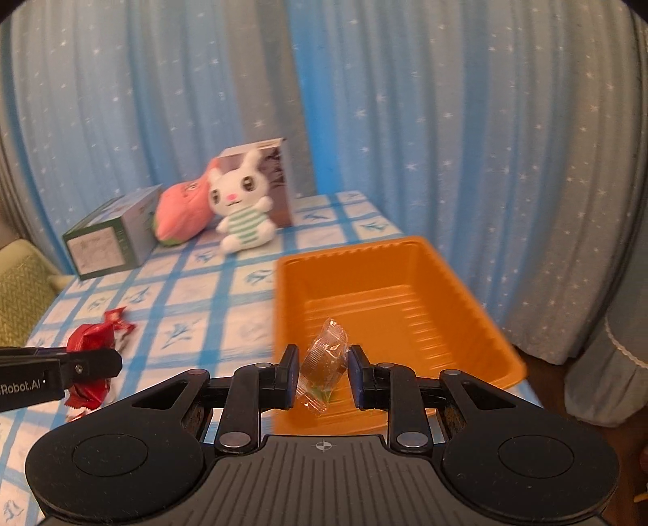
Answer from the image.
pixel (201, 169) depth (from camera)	85cm
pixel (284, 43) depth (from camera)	60cm
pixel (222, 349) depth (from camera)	38cm
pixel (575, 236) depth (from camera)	79cm
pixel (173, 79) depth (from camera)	67cm
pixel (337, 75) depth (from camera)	67cm
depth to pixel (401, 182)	80cm
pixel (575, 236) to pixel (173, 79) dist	141cm
